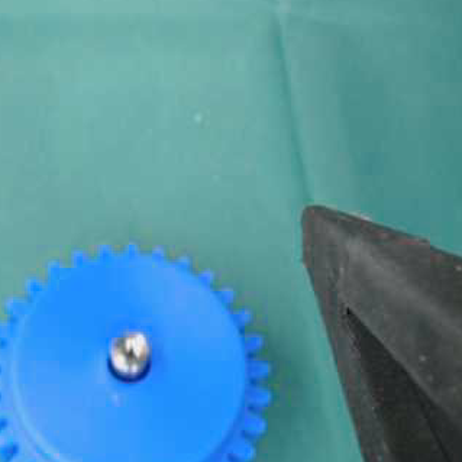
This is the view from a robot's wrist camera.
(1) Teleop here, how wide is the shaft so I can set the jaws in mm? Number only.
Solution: 11
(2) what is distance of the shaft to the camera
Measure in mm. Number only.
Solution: 280
